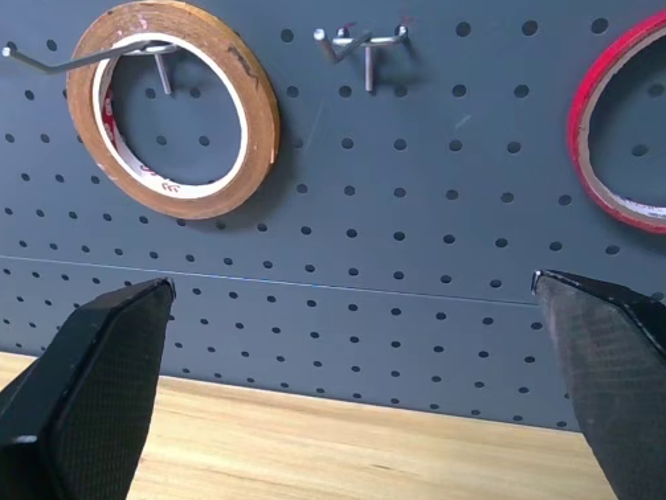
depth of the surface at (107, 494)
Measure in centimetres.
7.1 centimetres.
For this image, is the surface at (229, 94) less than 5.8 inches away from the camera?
No.
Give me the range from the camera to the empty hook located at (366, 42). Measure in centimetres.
20.7 centimetres.
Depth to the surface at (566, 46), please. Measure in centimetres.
19.8 centimetres.
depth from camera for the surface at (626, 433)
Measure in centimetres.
7.9 centimetres.
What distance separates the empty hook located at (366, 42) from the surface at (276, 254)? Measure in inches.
4.8 inches.
